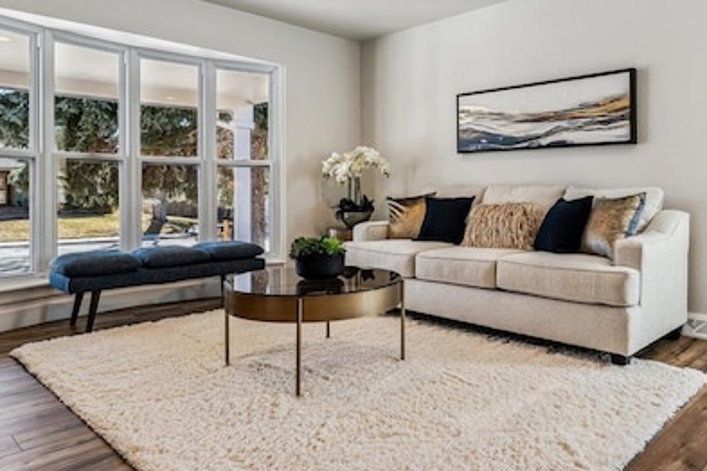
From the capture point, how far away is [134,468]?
1990mm

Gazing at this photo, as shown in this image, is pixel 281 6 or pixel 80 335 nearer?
pixel 80 335

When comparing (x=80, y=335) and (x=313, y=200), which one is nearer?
(x=80, y=335)

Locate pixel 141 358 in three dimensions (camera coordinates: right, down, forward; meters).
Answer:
(-1.11, 0.65, 3.14)

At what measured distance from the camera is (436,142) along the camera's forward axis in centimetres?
483

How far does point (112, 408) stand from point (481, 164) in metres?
3.16

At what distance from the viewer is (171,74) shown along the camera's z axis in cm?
483

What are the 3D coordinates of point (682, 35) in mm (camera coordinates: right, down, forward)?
(2124, -1298, 3096)

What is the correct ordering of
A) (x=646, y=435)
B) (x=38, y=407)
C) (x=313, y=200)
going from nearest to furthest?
(x=646, y=435), (x=38, y=407), (x=313, y=200)

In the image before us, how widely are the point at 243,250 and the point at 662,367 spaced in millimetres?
3049

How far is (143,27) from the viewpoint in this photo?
430 centimetres

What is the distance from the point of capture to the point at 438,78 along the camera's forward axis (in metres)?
4.76

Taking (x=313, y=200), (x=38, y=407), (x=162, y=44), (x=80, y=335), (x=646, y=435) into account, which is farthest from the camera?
(x=313, y=200)

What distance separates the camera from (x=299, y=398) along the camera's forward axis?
244 cm

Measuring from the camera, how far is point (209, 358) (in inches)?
121

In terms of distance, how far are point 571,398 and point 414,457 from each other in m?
0.84

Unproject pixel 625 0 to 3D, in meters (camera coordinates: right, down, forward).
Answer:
(1.88, -1.63, 3.36)

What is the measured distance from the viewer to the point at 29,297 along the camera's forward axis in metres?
4.17

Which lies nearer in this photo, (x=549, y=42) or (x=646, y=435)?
(x=646, y=435)

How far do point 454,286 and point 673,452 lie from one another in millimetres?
1730

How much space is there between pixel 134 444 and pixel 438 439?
1096mm

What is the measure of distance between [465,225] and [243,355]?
1.85 metres

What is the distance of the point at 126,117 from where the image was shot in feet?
15.1
